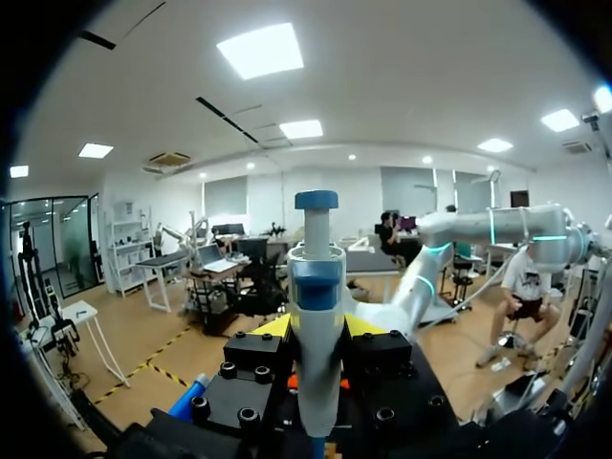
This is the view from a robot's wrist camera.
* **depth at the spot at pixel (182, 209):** 4.82 m
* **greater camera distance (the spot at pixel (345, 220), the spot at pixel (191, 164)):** the spot at pixel (345, 220)
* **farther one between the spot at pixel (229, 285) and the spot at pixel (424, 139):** the spot at pixel (424, 139)
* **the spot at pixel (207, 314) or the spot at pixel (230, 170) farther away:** the spot at pixel (230, 170)
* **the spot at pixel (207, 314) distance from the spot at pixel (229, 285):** 0.56 m
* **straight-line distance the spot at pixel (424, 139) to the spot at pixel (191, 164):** 4.86 m
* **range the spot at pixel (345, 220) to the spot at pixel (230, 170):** 3.24 m
